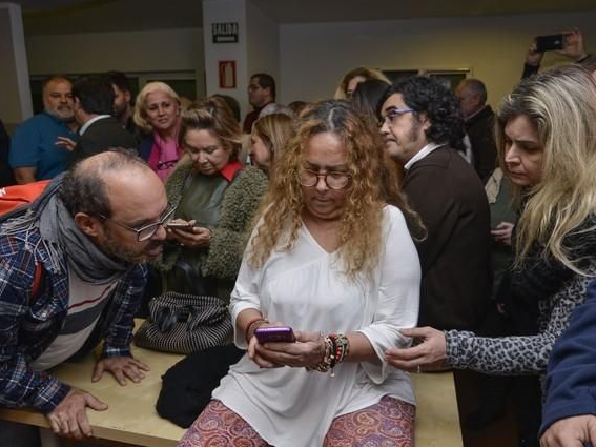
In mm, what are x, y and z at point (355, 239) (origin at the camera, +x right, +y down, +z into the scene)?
(167, 45, 1389)

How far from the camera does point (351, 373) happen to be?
1.38 m

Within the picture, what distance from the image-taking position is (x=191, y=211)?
235cm

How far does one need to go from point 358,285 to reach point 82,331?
0.92 m

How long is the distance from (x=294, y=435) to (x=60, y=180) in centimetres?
101

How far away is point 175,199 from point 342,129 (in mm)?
1222

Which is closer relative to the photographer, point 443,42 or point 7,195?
point 7,195

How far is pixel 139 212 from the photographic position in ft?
4.56

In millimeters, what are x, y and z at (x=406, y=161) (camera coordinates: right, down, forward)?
(464, -265, 2061)

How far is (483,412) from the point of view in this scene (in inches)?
99.1

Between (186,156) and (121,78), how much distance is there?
165cm

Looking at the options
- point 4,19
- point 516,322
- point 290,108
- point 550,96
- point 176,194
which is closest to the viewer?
point 550,96

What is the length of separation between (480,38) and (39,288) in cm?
717

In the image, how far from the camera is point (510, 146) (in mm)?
1402

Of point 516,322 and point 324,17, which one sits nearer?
point 516,322

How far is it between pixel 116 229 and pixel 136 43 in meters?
7.71

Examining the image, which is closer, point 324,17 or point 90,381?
point 90,381

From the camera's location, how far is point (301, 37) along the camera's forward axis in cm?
763

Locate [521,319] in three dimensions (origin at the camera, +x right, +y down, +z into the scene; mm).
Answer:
(673, 287, 1428)

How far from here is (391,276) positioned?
4.47 ft

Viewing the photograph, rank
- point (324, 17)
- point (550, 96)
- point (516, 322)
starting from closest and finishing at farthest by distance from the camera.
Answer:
1. point (550, 96)
2. point (516, 322)
3. point (324, 17)

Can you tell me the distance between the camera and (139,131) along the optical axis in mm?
3611

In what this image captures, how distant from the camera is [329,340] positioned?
1276 millimetres
